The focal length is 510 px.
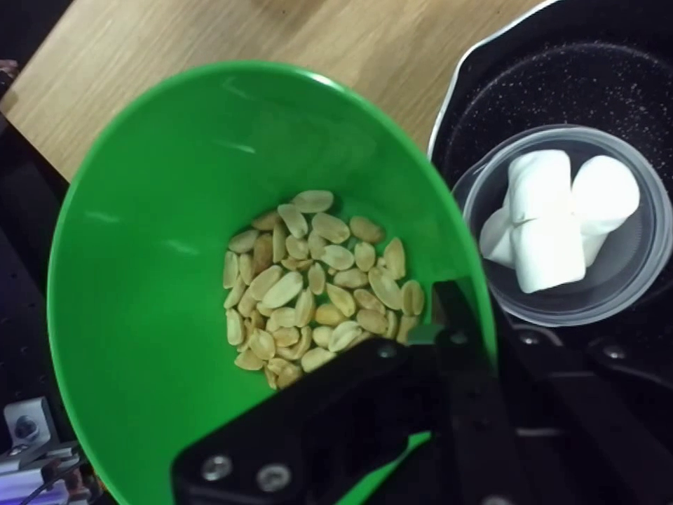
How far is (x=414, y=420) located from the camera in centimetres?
12.4

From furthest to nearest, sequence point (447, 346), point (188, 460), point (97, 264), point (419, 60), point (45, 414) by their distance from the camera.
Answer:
point (45, 414)
point (419, 60)
point (97, 264)
point (447, 346)
point (188, 460)

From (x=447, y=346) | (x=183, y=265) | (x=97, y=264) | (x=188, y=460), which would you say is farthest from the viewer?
(x=183, y=265)

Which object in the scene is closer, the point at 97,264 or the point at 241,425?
the point at 241,425

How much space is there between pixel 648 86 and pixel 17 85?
1.279 ft

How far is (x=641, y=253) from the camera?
0.232 meters

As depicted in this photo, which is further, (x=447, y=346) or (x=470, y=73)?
(x=470, y=73)

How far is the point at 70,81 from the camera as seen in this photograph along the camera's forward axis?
0.352 m

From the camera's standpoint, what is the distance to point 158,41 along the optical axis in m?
0.336

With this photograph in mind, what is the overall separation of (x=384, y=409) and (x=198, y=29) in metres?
0.291

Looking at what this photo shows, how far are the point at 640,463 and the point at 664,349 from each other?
0.570ft

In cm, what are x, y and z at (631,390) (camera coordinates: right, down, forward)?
(6.5, 3.0, 10.8)

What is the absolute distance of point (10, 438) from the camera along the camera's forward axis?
0.403m

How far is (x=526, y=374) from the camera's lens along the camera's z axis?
4.37 inches

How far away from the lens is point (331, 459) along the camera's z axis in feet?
0.335

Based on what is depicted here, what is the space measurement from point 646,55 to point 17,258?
424 mm

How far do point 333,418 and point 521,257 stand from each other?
15.8 cm

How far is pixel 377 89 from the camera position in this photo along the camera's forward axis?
1.016ft

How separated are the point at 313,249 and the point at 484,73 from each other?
123 mm

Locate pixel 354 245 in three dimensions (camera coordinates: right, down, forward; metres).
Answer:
(0.009, -0.003, 0.256)

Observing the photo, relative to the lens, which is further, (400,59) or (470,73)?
(400,59)

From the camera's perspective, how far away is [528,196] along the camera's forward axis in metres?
0.227

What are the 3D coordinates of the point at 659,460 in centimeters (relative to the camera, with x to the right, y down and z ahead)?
(4.9, 3.1, 7.4)
